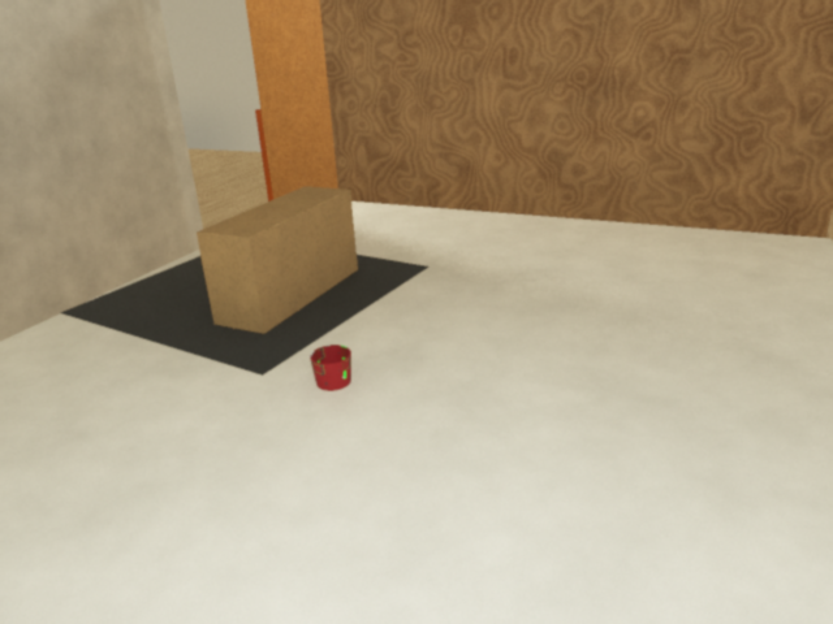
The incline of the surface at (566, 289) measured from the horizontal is 0 deg.
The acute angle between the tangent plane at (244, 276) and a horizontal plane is 90 deg.
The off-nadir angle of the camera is 65 deg.
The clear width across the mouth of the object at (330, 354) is 33 mm.
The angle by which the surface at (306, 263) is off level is 90 deg.
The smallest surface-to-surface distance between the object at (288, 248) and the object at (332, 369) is 112 mm.
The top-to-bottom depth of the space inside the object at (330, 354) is 26 mm.
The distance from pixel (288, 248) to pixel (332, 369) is 188 mm.
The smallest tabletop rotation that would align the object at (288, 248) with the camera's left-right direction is 65 deg.
